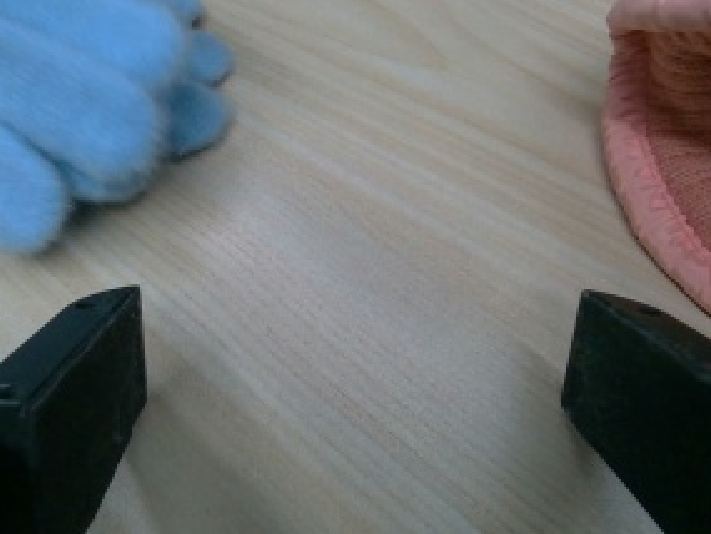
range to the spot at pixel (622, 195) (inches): 5.1
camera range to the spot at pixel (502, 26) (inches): 6.3
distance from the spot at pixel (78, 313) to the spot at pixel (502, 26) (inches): 5.5
